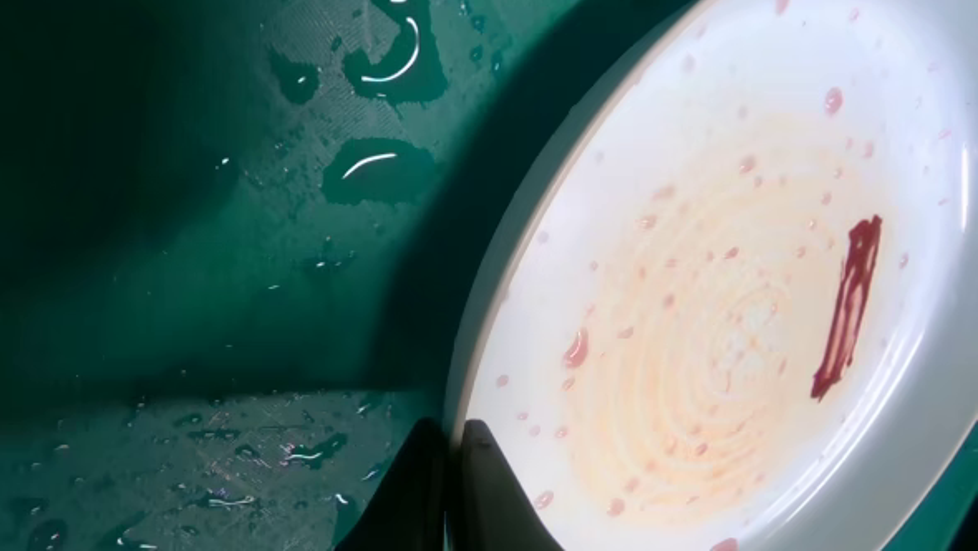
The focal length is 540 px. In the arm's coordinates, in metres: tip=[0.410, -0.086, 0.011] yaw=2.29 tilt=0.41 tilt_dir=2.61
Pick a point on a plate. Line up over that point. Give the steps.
Plate: pixel (715, 365)
Where the gripper would land: (416, 398)
Offset right in the picture ≈ 0.078 m
Offset up in the picture ≈ -0.008 m, after correcting for the viewing angle (in raw pixels, the point is above the landing spot)
Picture right, in the arm's axes = (cos(yaw), sin(yaw)) = (cos(2.29), sin(2.29)) = (-0.659, 0.752)
Picture up, in the arm's axes = (-sin(yaw), cos(yaw)) = (-0.752, -0.659)
Move = offset right × picture right + offset up × picture up = 0.078 × (-0.659, 0.752) + (-0.008) × (-0.752, -0.659) = (-0.045, 0.064) m
New position = tip + move = (0.410, -0.086) + (-0.045, 0.064) = (0.365, -0.022) m
Distance to move = √((-0.045)² + 0.064²) = 0.078 m
Already lined up (within 0.02 m)? 0.078 ≥ 0.02, so no
